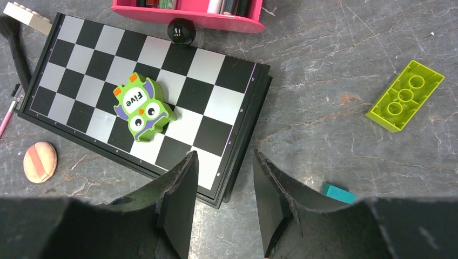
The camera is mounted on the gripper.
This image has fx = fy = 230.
Input: Which direction word would guide someone correctly about where the lime brick at (404,95) is relative to the peach puff, left or right?
1) right
2) left
Output: 1
Input: If I put my fingers on the right side of the lime brick at (404,95), from the camera's view, are they between the lime brick at (404,95) and the peach puff?
1) yes
2) no
Output: 2
Input: Picture a shutter sliding down over the image from the top. Which gets covered first: the peach puff or the lime brick at (404,95)?
1) the peach puff
2) the lime brick
Output: 2
Input: Would you be wrong to say the teal block at (338,192) is in neither the centre nor the right of the picture?
1) yes
2) no
Output: 1
Input: If a point cloud filter discards everything beyond a cutoff distance, which of the peach puff or the teal block at (338,192) could survive while the other is cut?
1) the peach puff
2) the teal block
Output: 2
Input: If someone wants the gripper to touch the teal block at (338,192), which way, left or right, should they move it in the camera's view?
1) left
2) right
Output: 2
